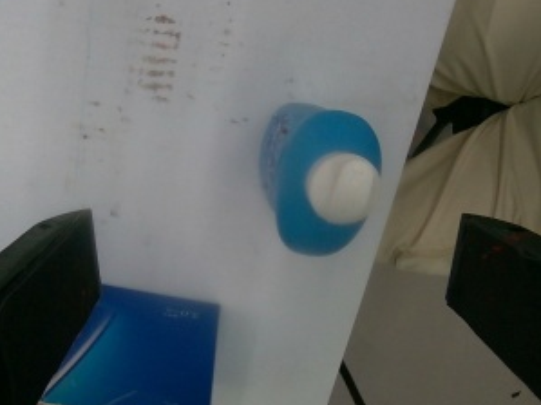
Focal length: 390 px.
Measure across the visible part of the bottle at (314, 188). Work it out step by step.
Actual size ~ 7.7 cm
Opposite edges: (302, 251), (330, 111)
Apparent size = sqrt((330 - 302)**2 + (251 - 111)**2) = 143 px
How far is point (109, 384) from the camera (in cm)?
26.9
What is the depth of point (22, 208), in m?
0.378
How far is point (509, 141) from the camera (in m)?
0.489
